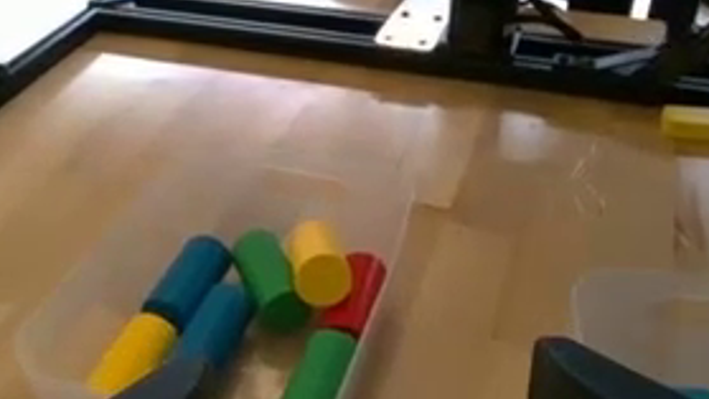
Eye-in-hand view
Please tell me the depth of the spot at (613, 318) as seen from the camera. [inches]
Around 19.1in.
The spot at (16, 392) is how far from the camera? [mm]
Around 417mm.
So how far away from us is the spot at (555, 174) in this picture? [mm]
Around 611mm.
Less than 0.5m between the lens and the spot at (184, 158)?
No.
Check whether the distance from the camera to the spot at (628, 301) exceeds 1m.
No.
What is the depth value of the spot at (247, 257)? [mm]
Around 471mm.
